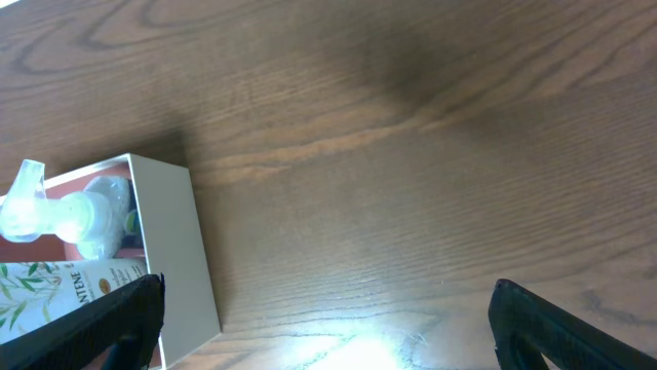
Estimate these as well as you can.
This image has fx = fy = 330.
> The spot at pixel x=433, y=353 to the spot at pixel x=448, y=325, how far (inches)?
The distance is about 1.2 in.
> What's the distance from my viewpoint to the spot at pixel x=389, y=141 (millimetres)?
342 mm from the camera.
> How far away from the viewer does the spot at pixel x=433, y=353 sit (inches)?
Somewhere near 12.2 in.
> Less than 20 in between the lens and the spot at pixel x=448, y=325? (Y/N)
Y
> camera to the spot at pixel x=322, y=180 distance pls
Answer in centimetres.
That's 35.2 cm.
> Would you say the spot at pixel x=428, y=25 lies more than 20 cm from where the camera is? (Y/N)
Y
